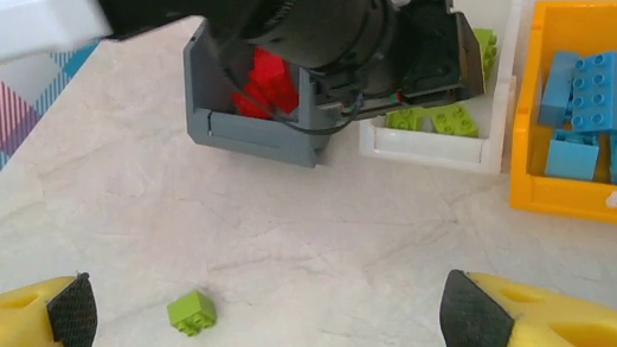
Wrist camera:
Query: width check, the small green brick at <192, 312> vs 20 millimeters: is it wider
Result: yes
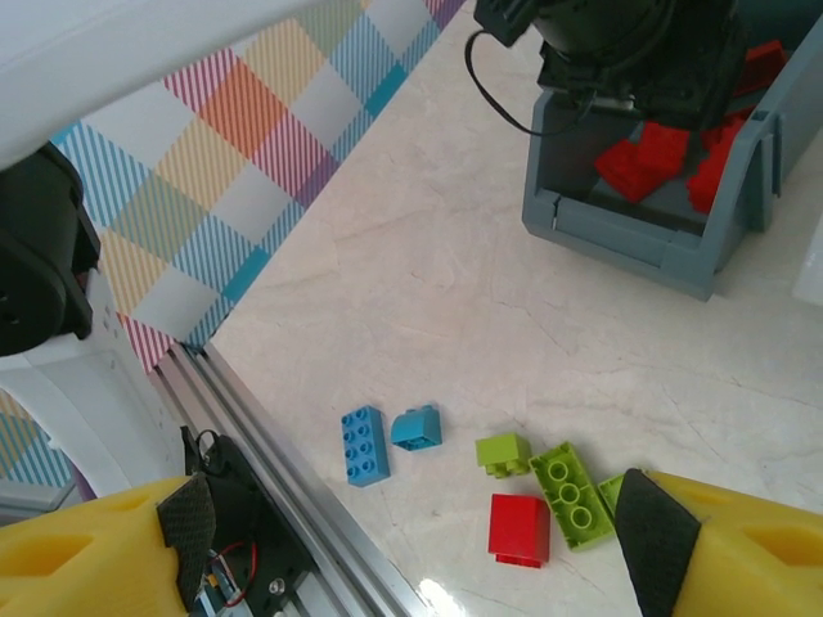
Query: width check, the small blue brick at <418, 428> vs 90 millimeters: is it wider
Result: no
